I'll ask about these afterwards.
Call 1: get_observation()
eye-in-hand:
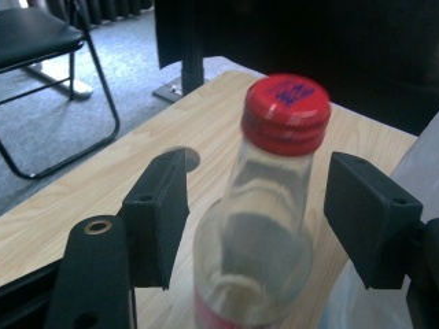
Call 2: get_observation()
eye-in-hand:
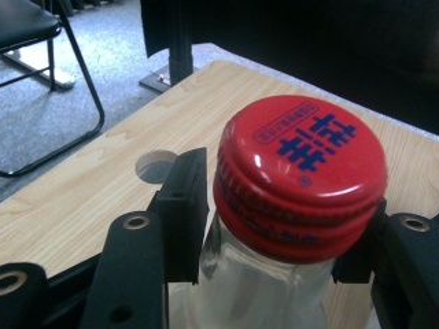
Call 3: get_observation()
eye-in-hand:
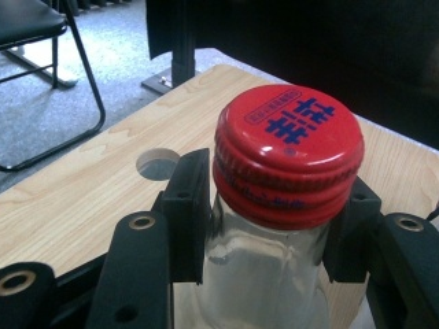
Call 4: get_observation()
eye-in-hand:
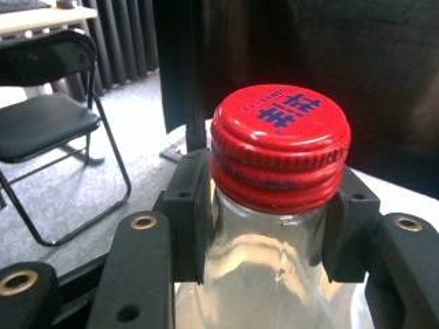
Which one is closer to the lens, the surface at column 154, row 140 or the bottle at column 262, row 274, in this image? The bottle at column 262, row 274.
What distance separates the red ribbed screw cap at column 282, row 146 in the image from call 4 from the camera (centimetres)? 6.7 cm.
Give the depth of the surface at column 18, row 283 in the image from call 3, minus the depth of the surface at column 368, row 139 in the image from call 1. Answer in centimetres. -36.2 cm.
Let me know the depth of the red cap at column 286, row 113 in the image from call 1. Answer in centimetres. 8.6 cm.
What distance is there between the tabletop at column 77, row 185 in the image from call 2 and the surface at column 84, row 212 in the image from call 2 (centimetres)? 3.4 cm.
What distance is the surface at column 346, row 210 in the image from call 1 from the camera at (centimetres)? 9.1 cm.
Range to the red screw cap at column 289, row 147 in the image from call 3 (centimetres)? 6.6 cm.
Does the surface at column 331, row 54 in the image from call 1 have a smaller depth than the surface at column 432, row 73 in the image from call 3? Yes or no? No.
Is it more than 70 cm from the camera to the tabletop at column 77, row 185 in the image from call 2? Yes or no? No.
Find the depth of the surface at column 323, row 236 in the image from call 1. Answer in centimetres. 30.0 cm.
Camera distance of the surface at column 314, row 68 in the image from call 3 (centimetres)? 123.1 cm.
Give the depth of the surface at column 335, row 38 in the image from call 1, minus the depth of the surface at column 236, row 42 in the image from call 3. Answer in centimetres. -24.0 cm.
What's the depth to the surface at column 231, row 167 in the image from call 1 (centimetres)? 36.5 cm.
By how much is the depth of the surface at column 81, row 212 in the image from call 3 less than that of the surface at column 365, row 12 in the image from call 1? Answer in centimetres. 76.5 cm.
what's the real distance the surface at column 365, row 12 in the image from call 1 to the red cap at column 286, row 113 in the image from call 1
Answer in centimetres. 120.4 cm.
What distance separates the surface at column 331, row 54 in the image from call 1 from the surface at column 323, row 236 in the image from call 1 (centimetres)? 109.6 cm.
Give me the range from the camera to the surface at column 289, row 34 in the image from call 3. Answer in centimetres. 121.5 cm.
